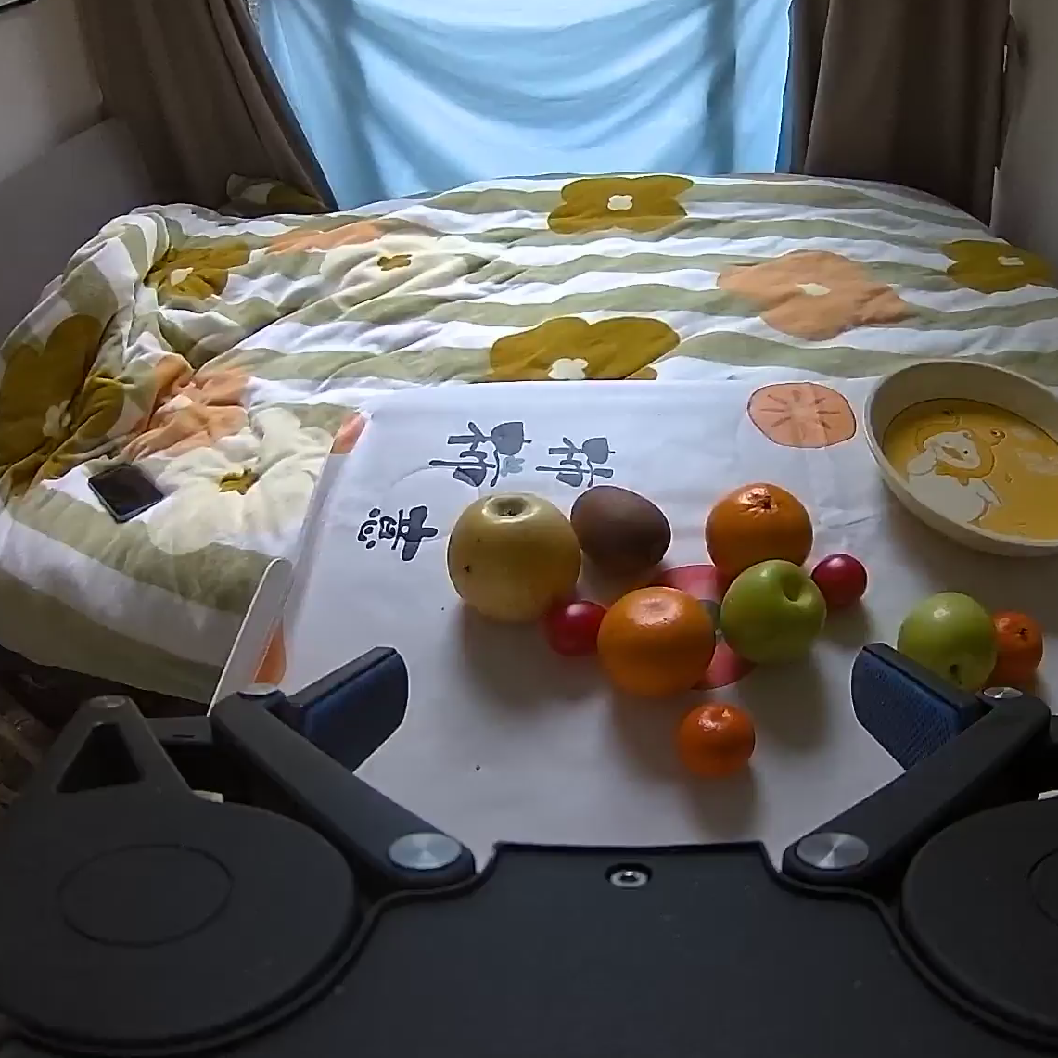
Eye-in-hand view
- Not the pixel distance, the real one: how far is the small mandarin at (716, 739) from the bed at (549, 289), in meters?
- 0.884 meters
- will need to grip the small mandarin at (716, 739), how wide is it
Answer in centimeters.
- 3.8 centimeters
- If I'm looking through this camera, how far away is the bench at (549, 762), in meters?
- 0.319 meters
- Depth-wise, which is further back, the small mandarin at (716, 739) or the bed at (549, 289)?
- the bed
